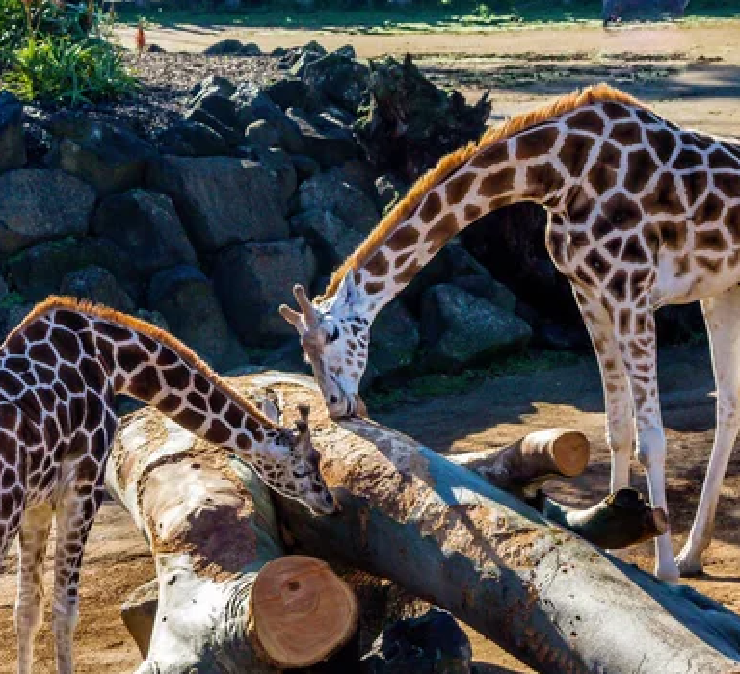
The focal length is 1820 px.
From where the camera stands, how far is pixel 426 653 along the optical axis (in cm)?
675

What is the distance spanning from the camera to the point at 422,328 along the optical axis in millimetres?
12870

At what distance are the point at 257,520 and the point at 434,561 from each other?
0.96 m

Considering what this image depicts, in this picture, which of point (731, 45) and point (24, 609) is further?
point (731, 45)

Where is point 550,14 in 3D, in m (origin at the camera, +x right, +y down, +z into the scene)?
(2.64, -4.74, 26.50)

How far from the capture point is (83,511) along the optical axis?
7062mm

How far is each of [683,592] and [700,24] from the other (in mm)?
18467

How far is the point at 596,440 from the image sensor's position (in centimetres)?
1087

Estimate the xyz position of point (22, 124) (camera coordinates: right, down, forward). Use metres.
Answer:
(-2.39, -1.46, 12.53)

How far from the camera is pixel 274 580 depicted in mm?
6661

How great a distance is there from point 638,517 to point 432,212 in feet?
6.11

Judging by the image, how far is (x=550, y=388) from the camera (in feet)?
39.8

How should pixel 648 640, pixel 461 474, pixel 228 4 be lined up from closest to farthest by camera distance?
pixel 648 640
pixel 461 474
pixel 228 4

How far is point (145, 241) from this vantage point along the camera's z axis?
12.6m

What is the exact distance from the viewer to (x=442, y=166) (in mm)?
8350

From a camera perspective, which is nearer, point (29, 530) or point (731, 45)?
point (29, 530)

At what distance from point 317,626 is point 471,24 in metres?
20.1

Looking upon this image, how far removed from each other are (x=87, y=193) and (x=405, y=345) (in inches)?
95.7

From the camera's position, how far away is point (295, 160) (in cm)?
1361

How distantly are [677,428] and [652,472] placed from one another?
2.74 meters

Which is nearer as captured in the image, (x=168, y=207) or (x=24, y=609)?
(x=24, y=609)

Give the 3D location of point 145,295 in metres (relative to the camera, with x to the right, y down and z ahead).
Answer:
(-1.53, -0.28, 12.47)

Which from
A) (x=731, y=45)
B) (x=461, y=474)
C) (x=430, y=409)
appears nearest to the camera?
(x=461, y=474)
